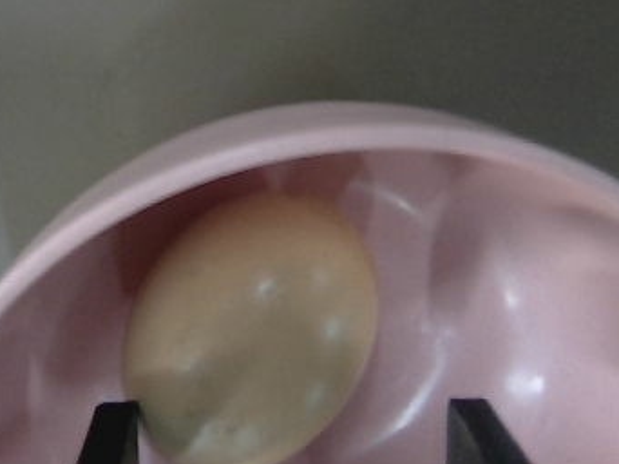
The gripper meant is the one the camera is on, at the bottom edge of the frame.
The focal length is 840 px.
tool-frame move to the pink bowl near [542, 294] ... Right 1.9 in, up 1.2 in and forward 0.0 in.
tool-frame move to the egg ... Left 0.3 in, up 1.2 in and back 0.7 in.
